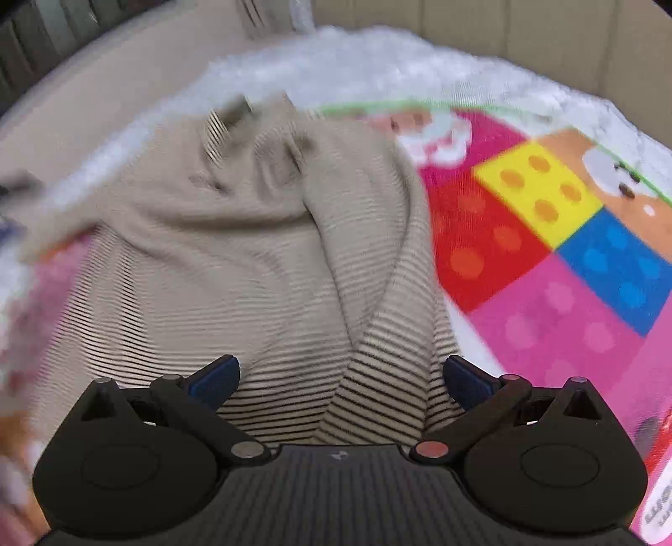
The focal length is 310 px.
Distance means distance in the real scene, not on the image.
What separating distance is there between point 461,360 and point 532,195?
0.565 ft

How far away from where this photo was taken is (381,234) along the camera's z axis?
0.536 ft

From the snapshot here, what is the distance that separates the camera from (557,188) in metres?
0.211

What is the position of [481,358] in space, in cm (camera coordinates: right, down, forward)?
(7.7, 4.1, 15.5)

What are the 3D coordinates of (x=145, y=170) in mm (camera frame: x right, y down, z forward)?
(-168, -97, 219)

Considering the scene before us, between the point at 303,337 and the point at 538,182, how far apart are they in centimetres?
22.5

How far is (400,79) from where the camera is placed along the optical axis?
1.156ft

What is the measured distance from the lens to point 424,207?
162 mm

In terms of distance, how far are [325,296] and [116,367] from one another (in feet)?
0.496

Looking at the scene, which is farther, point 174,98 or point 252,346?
point 174,98

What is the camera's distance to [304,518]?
39mm

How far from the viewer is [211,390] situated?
9.9 centimetres

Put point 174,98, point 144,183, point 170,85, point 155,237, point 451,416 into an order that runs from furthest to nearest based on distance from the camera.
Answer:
1. point 170,85
2. point 174,98
3. point 144,183
4. point 155,237
5. point 451,416

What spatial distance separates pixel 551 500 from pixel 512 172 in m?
0.255

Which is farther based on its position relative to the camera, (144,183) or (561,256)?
(144,183)

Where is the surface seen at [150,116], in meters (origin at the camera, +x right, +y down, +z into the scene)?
(-0.325, -0.287, 0.409)

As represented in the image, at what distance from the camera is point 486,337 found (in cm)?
16.1

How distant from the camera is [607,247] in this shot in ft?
0.582

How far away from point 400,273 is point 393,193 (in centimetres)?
5.8

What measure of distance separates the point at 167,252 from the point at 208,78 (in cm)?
47.5

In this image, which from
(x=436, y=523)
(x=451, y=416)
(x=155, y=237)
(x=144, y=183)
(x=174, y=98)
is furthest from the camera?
(x=174, y=98)

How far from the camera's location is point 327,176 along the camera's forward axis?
0.617ft

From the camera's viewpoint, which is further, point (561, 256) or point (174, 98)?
point (174, 98)
